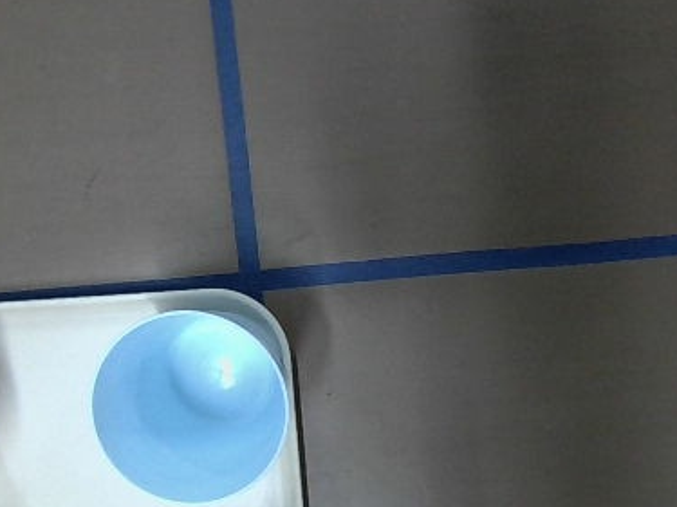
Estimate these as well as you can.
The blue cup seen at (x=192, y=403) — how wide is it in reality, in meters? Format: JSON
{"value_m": 0.084}
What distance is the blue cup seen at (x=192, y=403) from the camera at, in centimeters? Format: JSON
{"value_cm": 39.8}
